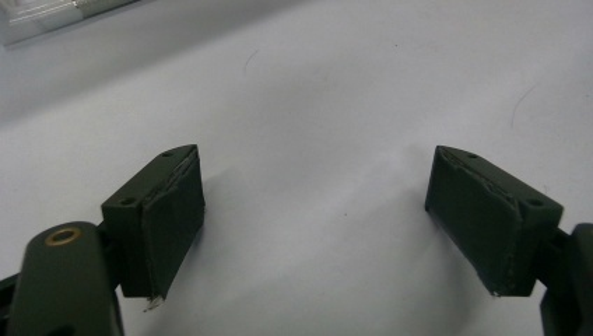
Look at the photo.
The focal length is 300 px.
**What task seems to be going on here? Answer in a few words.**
Unclear; the open gripper holds nothing

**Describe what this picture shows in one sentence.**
Two dark gripper fingers are held apart over a mostly bare, pale surface, with part of a clear, shiny object at the top left edge.

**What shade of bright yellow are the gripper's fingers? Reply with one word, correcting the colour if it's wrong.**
Black

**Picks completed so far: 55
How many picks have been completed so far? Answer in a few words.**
55 picks

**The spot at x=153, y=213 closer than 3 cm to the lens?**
no

